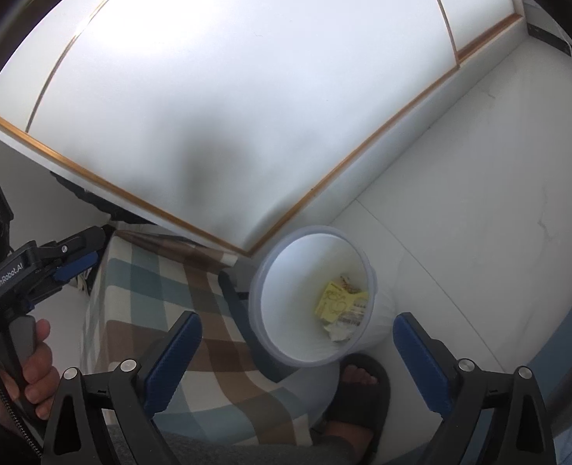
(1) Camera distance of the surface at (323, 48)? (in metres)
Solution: Approximately 0.312 m.
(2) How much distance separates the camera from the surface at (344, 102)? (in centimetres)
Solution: Estimated at 40.1 cm.
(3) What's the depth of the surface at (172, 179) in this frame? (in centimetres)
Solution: Estimated at 37.2 cm.
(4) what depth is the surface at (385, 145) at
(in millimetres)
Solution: 502 mm, roughly.
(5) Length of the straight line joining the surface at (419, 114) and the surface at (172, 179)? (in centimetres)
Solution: It comes to 56.4 cm.
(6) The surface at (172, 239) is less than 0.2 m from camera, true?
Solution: nope
